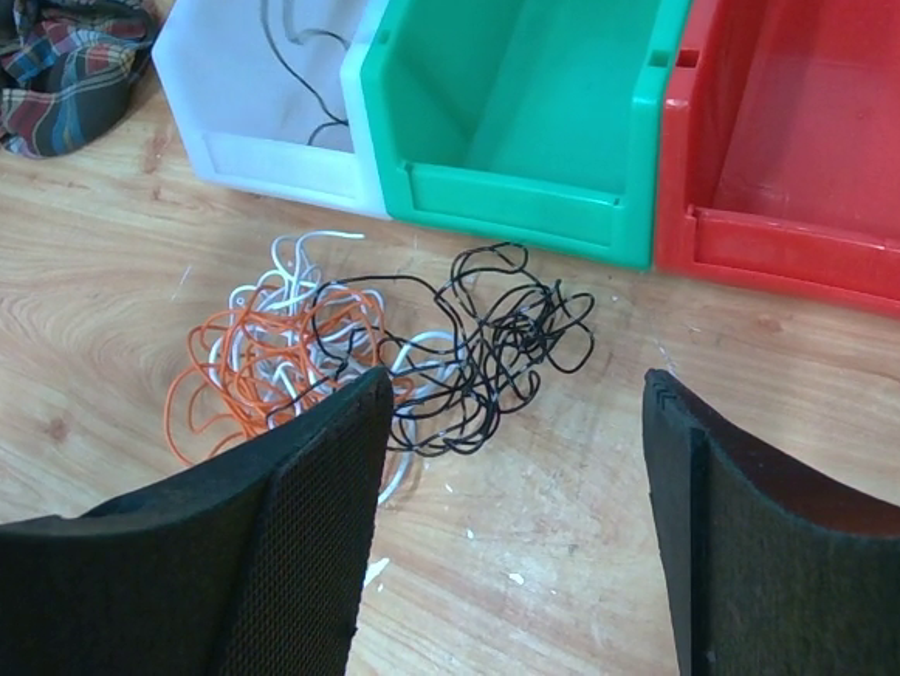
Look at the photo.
Operator: What lateral offset do the fingertips have to make up to be aligned with the green bin seen at <515, 196>, in m?
Robot: left by 0.006 metres
Operator: What's the depth of the green bin seen at <515, 196> in this frame, in m?
Robot: around 0.264 metres
